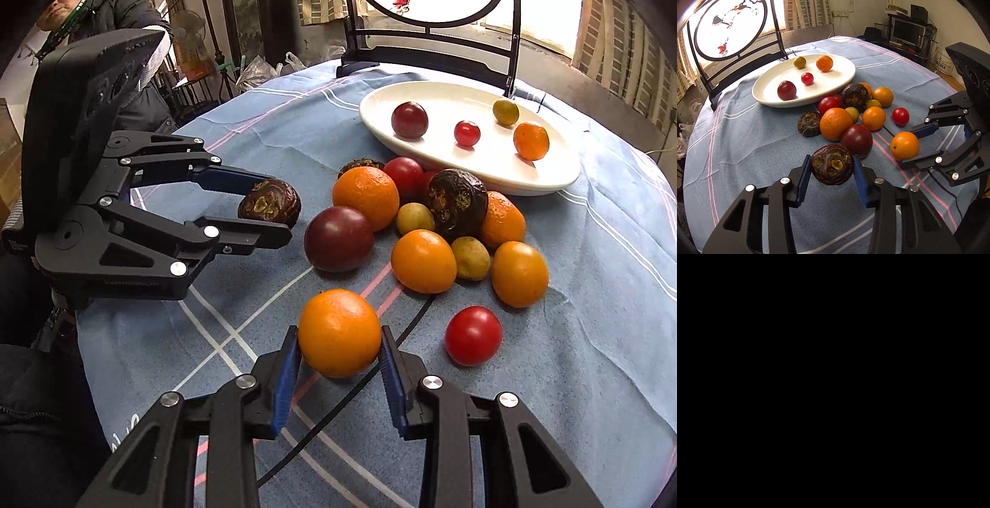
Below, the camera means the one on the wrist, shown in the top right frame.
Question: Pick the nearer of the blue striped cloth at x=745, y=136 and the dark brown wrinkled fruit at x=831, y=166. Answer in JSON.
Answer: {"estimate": "dark brown wrinkled fruit"}

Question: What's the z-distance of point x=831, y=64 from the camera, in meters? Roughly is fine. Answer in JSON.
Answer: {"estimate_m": 0.29}

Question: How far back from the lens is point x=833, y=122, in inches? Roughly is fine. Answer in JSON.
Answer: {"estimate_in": 6}

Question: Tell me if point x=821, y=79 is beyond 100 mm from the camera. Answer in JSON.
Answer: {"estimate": true}

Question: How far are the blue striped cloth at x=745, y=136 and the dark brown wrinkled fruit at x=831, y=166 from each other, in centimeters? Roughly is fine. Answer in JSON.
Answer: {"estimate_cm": 18}

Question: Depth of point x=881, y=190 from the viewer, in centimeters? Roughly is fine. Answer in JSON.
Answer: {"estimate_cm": 7}

